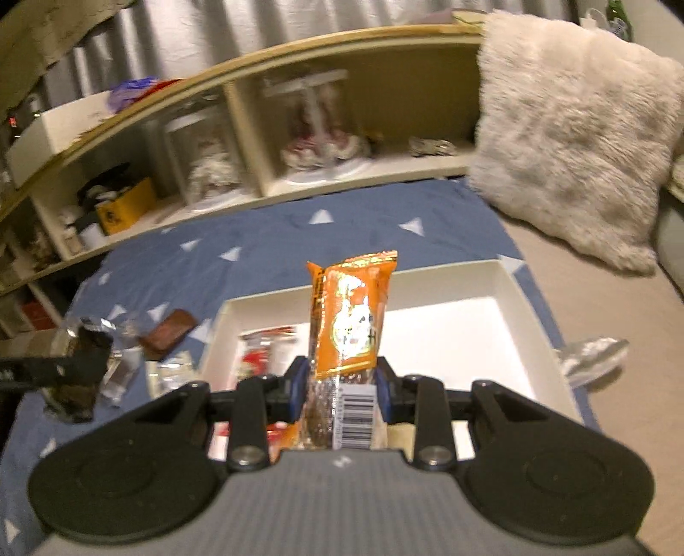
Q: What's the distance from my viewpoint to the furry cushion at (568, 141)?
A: Depth: 31.1 centimetres.
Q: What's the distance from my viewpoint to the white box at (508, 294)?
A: Depth: 30.4 centimetres.
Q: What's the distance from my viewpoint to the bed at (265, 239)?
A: Depth: 51.1 centimetres.
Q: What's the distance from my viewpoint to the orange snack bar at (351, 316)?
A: Depth: 14.6 centimetres.
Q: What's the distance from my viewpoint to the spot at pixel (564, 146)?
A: Depth: 31.9 centimetres.
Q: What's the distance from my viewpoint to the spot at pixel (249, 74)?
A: Depth: 44.9 centimetres.
